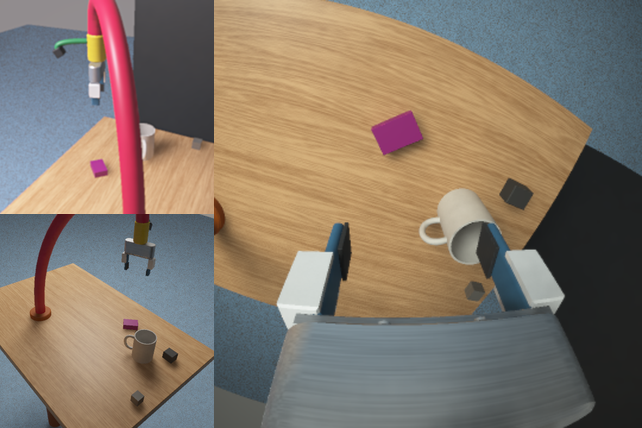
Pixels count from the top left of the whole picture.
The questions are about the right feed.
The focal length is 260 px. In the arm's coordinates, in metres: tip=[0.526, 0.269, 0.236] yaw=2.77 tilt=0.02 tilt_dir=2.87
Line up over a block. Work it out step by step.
Block: at (397, 132)
Going straight down, the gripper lands at: (397, 137)
Error right in the image ≈ 0.001 m
Error up in the image ≈ 0.007 m
Image right, in the arm's axes = (cos(yaw), sin(yaw)) = (cos(2.77), sin(2.77)) = (-0.932, 0.363)
Image up, in the arm's axes = (-sin(yaw), cos(yaw)) = (-0.363, -0.932)
Move = error right * image right + error up * image up = 0.001 * (-0.932, 0.363) + 0.007 * (-0.363, -0.932) = (-0.003, -0.006) m
Target = tip + move = (0.526, 0.269) + (-0.003, -0.006) = (0.523, 0.263) m
Length of the move = sqrt((-0.003)^2 + (-0.006)^2) = 0.007 m
Lined up to begin with (within 0.02 m)? 0.007 < 0.02, so yes
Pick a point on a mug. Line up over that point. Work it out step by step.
Mug: at (454, 218)
Going straight down, the gripper lands at: (397, 137)
Error right in the image ≈ 0.081 m
Error up in the image ≈ -0.100 m
Image right, in the arm's axes = (cos(yaw), sin(yaw)) = (cos(2.77), sin(2.77)) = (-0.932, 0.363)
Image up, in the arm's axes = (-sin(yaw), cos(yaw)) = (-0.363, -0.932)
Move = error right * image right + error up * image up = 0.081 * (-0.932, 0.363) + (-0.100) * (-0.363, -0.932) = (-0.039, 0.123) m
Target = tip + move = (0.526, 0.269) + (-0.039, 0.123) = (0.487, 0.392) m
Length of the move = sqrt((-0.039)^2 + 0.123^2) = 0.129 m
Lined up to begin with (within 0.02 m)? 0.129 >= 0.02, so no
